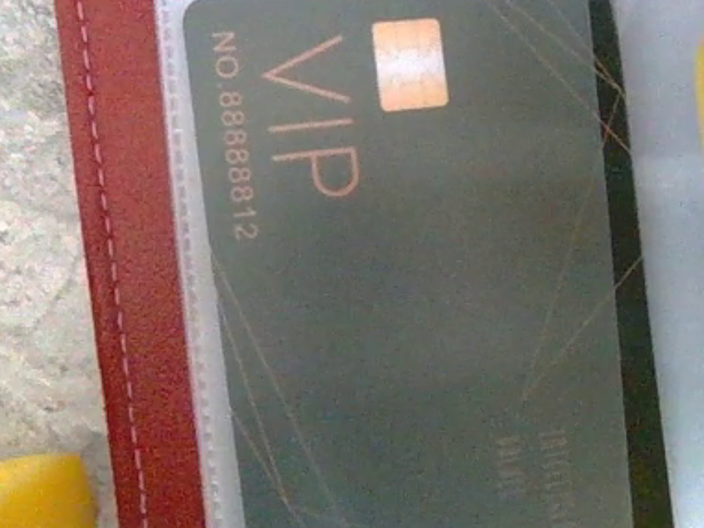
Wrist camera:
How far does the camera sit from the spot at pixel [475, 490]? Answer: 9.1 cm
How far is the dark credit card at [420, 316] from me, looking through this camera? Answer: 9.0 cm
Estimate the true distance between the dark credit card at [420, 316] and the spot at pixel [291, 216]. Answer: 2.0 cm
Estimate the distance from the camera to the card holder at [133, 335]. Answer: 9.3 cm
